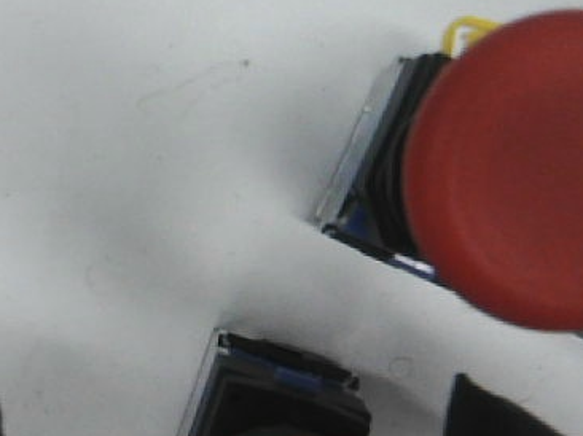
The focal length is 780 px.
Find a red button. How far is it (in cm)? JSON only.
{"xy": [567, 155], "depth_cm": 8.9}
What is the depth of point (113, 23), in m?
0.159
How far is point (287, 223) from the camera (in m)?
0.165
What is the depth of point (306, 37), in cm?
16.0
